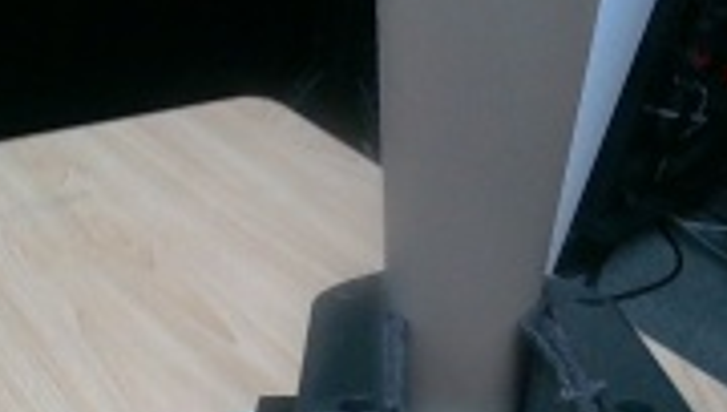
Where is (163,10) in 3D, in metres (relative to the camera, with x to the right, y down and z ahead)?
(-0.322, -0.311, 1.468)

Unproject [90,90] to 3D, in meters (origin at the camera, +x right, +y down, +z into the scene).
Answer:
(-0.435, -0.180, 1.439)

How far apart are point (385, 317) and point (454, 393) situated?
0.011 metres

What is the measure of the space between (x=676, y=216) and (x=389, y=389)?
1945 millimetres

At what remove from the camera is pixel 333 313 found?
9.4 centimetres

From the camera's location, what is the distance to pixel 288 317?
17.39 inches

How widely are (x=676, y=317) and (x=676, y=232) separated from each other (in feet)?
1.078

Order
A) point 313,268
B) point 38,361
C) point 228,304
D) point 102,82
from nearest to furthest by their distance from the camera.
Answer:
point 38,361 → point 228,304 → point 313,268 → point 102,82

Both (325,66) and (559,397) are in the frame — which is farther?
(325,66)

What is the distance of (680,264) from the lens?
1745mm

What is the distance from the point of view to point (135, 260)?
46.5cm

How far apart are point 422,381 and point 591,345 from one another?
18 millimetres

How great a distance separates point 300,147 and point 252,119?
51mm

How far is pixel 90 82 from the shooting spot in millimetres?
1432

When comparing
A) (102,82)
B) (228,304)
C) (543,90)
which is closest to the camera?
(543,90)

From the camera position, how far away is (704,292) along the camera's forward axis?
1.670 m

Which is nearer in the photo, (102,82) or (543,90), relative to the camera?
(543,90)

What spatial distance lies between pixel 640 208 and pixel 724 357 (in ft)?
1.403

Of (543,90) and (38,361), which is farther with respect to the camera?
(38,361)

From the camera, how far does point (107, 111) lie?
1.475 m

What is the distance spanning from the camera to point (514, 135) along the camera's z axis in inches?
3.13

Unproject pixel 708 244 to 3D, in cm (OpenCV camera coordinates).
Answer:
(73.0, 8.3, 185.0)

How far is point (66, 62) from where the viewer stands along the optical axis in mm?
1394
